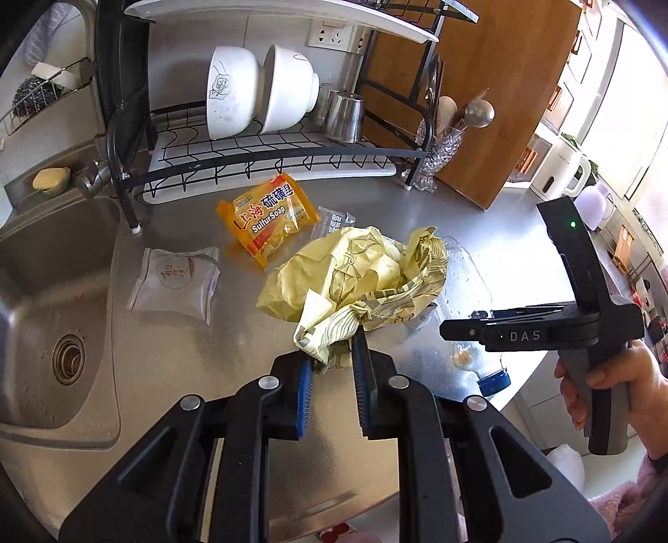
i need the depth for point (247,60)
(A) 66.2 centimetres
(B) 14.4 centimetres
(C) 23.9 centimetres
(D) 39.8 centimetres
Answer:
C
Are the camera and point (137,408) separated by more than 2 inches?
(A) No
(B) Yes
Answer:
B
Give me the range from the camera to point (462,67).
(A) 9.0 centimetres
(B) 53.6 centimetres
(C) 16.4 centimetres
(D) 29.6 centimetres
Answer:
D
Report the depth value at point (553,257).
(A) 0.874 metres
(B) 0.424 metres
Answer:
B
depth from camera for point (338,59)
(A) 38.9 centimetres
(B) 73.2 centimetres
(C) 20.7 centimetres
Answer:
A
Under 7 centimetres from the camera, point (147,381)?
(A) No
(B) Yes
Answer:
A
